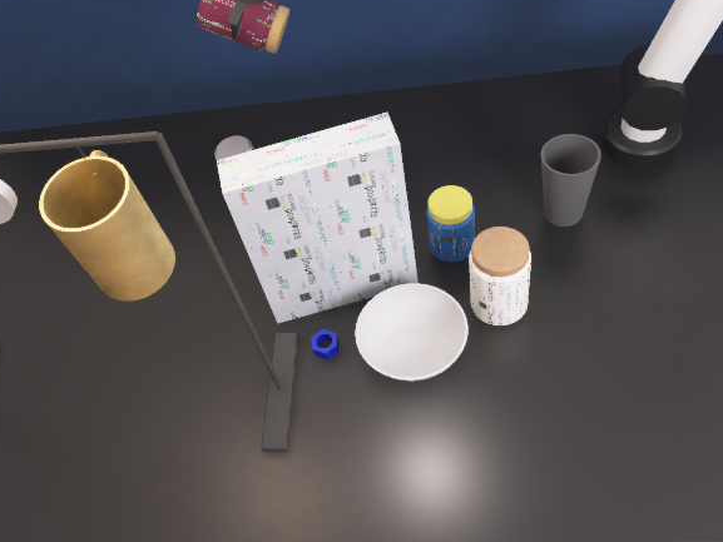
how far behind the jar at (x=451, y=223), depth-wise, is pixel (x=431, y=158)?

About 186 millimeters.

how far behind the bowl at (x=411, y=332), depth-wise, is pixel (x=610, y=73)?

About 229 millimeters.

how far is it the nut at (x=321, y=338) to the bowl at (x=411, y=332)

My estimate is 115 millimeters.

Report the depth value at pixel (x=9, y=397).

990 millimeters or so.

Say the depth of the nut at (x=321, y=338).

969 millimeters.

